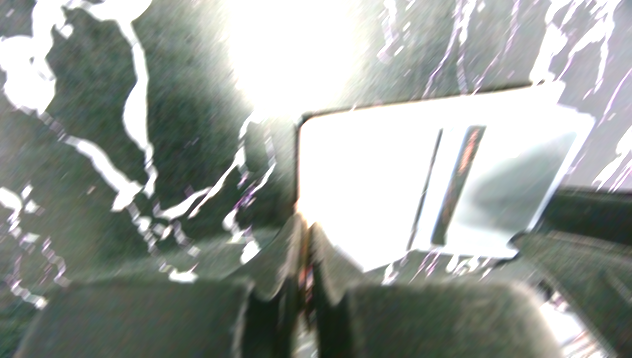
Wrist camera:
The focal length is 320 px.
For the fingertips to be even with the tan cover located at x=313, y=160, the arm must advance 15 mm.
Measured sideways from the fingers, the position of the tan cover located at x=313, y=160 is 4 mm right.
